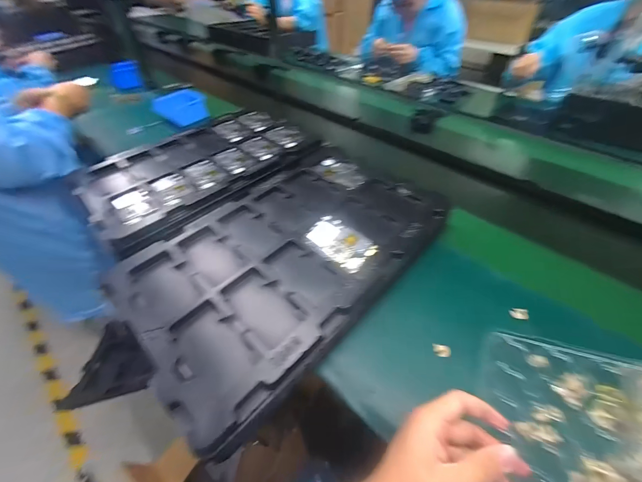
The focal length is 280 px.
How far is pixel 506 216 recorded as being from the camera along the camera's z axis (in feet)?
2.568

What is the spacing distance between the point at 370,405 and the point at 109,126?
122.1 cm

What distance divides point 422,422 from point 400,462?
0.038 m

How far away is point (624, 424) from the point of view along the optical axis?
0.339 meters

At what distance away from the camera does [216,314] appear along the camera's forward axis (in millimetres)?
418

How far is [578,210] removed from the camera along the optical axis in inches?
26.59

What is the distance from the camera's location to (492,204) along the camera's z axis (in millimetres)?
779

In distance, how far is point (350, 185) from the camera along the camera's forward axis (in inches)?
23.82

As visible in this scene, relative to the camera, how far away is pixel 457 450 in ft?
0.876

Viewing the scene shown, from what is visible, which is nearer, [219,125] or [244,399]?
[244,399]

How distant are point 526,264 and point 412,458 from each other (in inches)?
18.88

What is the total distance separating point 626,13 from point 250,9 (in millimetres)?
1704

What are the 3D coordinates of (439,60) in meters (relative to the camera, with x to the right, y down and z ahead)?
(0.556, -0.843, 1.307)

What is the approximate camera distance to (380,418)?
0.356 meters

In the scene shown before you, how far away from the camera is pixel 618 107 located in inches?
33.05

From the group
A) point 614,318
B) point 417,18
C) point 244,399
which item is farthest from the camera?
point 417,18

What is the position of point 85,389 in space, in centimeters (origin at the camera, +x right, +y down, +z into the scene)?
(-60.1, 38.0, 71.4)

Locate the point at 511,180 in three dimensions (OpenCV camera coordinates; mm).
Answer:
(492, -156, 720)

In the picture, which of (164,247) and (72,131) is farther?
(72,131)

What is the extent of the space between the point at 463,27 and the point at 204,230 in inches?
56.53

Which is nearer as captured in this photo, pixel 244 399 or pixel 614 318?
pixel 244 399

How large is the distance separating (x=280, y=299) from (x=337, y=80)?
133.4cm

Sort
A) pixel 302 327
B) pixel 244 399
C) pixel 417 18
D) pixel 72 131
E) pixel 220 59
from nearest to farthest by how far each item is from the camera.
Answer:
pixel 244 399 < pixel 302 327 < pixel 72 131 < pixel 417 18 < pixel 220 59
